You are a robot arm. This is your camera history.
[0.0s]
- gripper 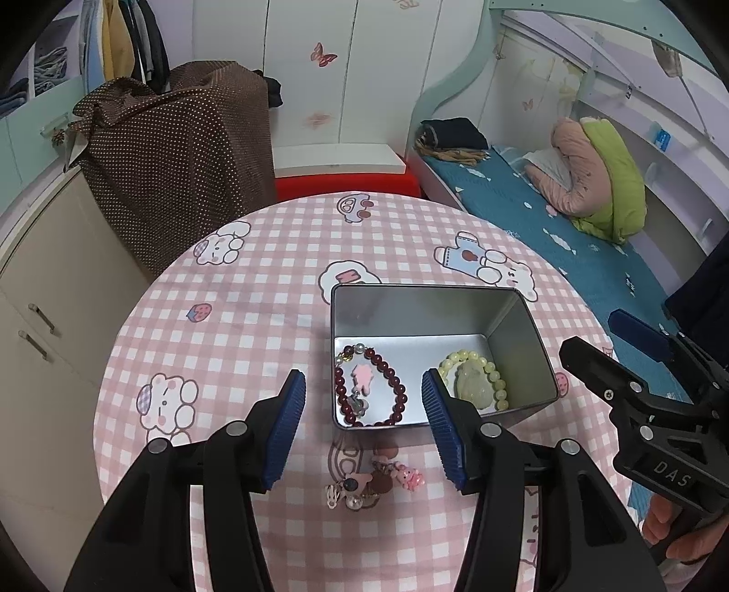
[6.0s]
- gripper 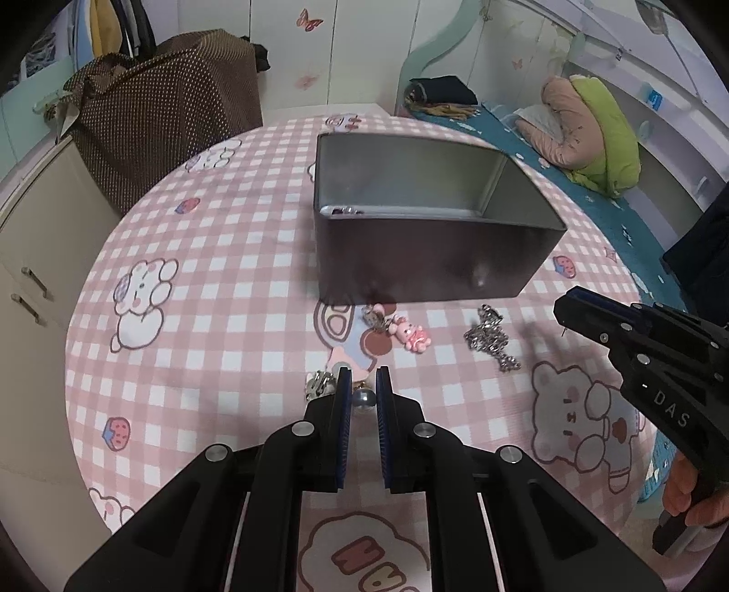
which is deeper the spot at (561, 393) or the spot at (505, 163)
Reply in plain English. Seen from the camera, of the spot at (561, 393) and the spot at (505, 163) the further one is the spot at (505, 163).
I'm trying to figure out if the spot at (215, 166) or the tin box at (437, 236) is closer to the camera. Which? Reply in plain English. Between the spot at (215, 166) and the tin box at (437, 236), the one more in the foreground is the tin box at (437, 236).
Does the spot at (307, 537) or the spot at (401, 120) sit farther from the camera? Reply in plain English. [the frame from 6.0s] Checking the spot at (307, 537) against the spot at (401, 120), the farther from the camera turns out to be the spot at (401, 120).
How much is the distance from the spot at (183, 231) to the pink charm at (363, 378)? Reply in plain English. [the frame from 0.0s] As the crow flies, the spot at (183, 231) to the pink charm at (363, 378) is 765 mm.
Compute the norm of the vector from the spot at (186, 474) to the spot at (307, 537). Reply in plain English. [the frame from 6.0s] A string stretched from the spot at (186, 474) to the spot at (307, 537) would measure 81 mm.
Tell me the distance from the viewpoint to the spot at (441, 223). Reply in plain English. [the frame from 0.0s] The camera is separated from the spot at (441, 223) by 358 mm.
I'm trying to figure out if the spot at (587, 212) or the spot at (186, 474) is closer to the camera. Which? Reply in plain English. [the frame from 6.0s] Of the spot at (186, 474) and the spot at (587, 212), the one nearer the lens is the spot at (186, 474).
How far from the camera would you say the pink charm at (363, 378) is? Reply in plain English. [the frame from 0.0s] Along the camera's viewing axis, the pink charm at (363, 378) is 208 mm out.
